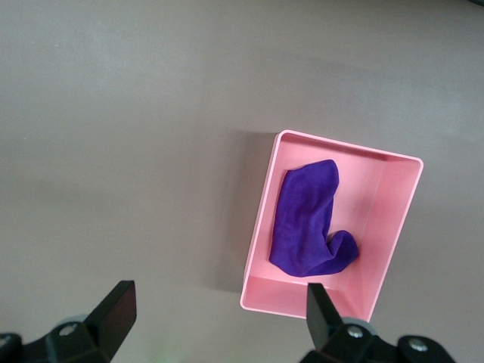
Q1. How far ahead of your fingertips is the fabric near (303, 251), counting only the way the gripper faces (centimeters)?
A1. Something like 39.3 cm.

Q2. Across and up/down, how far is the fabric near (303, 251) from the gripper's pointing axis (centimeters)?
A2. You'd move 13.1 cm to the right and 12.1 cm down.

